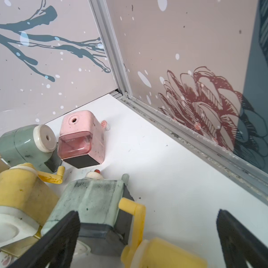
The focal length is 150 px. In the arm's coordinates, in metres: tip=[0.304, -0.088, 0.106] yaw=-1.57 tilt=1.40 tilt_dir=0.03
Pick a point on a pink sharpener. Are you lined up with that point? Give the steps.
Pink sharpener: pixel (83, 139)
Where the gripper would land if it went straight down: (161, 252)
Error right in the picture ≈ -0.116 m
Error up in the picture ≈ 0.143 m
Picture right, in the arm's axes = (cos(yaw), sin(yaw)) = (cos(-1.57), sin(-1.57)) = (0.001, -1.000)
Picture up, in the arm's axes = (-sin(yaw), cos(yaw)) = (1.000, 0.001)
Move = error right * picture right + error up * picture up = -0.116 * (0.001, -1.000) + 0.143 * (1.000, 0.001) = (0.143, 0.116) m
Goal = tip + move = (0.304, -0.088) + (0.143, 0.116) = (0.447, 0.028) m
Length of the move = sqrt(0.143^2 + 0.116^2) = 0.184 m
Lined up (within 0.02 m)? 0.184 >= 0.02, so no
